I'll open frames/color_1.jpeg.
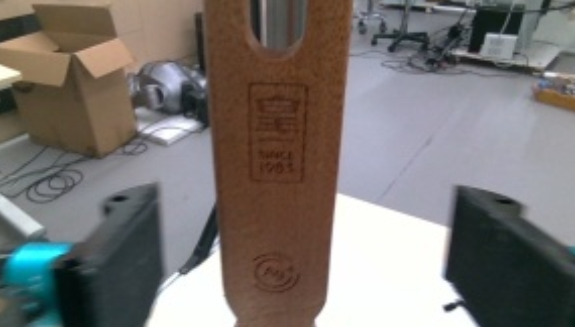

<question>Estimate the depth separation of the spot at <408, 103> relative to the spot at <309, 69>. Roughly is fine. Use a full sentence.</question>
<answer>The camera's distance to the spot at <408, 103> is greater than its distance to the spot at <309, 69> by 2.7 metres.</answer>
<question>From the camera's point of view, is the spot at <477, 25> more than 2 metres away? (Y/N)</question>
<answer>Y.</answer>
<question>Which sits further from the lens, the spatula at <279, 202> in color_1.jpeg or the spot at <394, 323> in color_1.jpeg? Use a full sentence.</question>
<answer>Comparing the spatula at <279, 202> in color_1.jpeg and the spot at <394, 323> in color_1.jpeg, the more distant object is the spot at <394, 323> in color_1.jpeg.</answer>
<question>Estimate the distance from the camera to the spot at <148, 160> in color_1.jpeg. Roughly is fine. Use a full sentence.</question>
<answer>The distance between the camera and the spot at <148, 160> in color_1.jpeg comes out to 2.2 metres.</answer>
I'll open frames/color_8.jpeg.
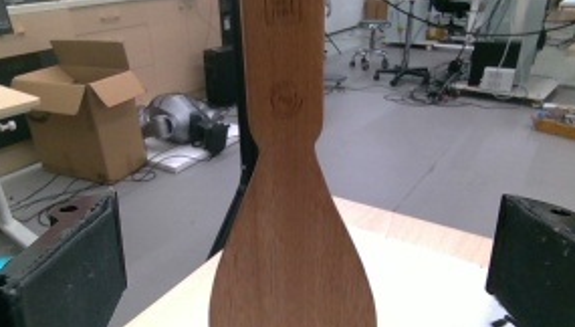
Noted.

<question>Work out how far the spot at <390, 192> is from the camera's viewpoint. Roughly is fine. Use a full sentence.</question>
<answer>The distance between the lens and the spot at <390, 192> is 2.1 metres.</answer>
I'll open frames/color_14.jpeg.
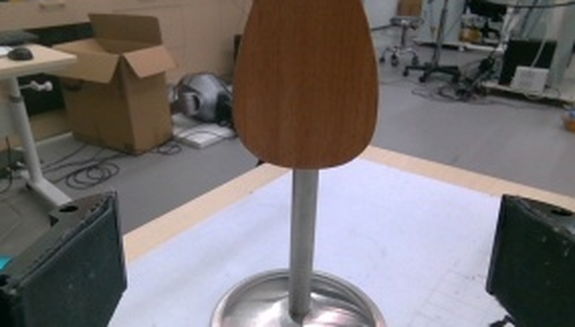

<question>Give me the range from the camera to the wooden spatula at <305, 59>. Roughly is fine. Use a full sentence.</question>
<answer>From the lens, the wooden spatula at <305, 59> is about 0.2 metres away.</answer>
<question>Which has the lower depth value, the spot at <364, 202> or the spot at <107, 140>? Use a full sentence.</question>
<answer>The spot at <364, 202> and the spot at <107, 140> differ in depth, and the closer of them is the spot at <364, 202>.</answer>
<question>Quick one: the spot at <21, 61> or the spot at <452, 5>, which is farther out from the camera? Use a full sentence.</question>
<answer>Between the spot at <452, 5> and the spot at <21, 61>, the greater distance from the camera belongs to the spot at <452, 5>.</answer>
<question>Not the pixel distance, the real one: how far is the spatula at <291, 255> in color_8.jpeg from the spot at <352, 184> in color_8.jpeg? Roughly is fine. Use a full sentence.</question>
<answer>In the real scene, the spatula at <291, 255> in color_8.jpeg and the spot at <352, 184> in color_8.jpeg are separated by 2.1 metres, point to point.</answer>
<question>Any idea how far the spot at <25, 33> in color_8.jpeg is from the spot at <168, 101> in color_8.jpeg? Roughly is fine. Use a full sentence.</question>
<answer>The spot at <25, 33> in color_8.jpeg and the spot at <168, 101> in color_8.jpeg are 0.8 metres apart.</answer>
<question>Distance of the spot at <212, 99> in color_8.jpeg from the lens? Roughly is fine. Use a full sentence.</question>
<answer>Judging by eye, the spot at <212, 99> in color_8.jpeg is 3.4 metres from the camera.</answer>
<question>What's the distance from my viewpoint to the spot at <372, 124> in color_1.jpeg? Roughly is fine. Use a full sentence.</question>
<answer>Along the camera's viewing axis, the spot at <372, 124> in color_1.jpeg is 2.6 metres out.</answer>
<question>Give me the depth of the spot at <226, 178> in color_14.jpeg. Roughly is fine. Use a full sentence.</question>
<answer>The distance from the camera to the spot at <226, 178> in color_14.jpeg is 2.1 metres.</answer>
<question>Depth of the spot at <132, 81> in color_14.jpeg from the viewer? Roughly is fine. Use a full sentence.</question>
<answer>The spot at <132, 81> in color_14.jpeg sits 2.2 metres from the camera.</answer>
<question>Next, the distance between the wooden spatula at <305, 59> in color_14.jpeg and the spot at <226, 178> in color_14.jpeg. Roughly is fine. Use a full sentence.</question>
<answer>From the wooden spatula at <305, 59> in color_14.jpeg to the spot at <226, 178> in color_14.jpeg it is 1.9 metres.</answer>
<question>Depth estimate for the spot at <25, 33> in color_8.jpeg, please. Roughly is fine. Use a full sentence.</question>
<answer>The distance between the lens and the spot at <25, 33> in color_8.jpeg is 2.4 metres.</answer>
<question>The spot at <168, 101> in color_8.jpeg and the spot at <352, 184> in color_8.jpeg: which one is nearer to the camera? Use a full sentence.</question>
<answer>Of the spot at <168, 101> in color_8.jpeg and the spot at <352, 184> in color_8.jpeg, the shallower in depth is the spot at <352, 184> in color_8.jpeg.</answer>
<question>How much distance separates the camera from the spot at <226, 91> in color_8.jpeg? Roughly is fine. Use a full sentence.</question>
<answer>Seen from the camera, the spot at <226, 91> in color_8.jpeg lies at a depth of 3.4 metres.</answer>
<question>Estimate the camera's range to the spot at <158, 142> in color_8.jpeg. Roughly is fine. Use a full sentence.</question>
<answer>The distance between the camera and the spot at <158, 142> in color_8.jpeg comes out to 2.7 metres.</answer>
